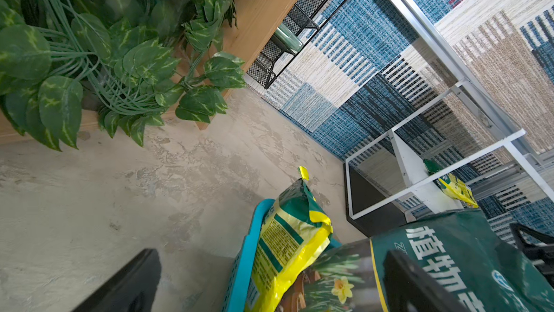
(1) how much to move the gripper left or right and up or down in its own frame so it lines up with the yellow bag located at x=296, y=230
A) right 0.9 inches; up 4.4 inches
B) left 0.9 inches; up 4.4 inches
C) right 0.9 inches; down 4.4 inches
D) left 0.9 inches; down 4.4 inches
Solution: C
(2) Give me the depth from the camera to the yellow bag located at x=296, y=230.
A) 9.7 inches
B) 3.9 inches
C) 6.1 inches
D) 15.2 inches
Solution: A
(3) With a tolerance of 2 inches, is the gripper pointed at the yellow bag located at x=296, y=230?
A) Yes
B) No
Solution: B
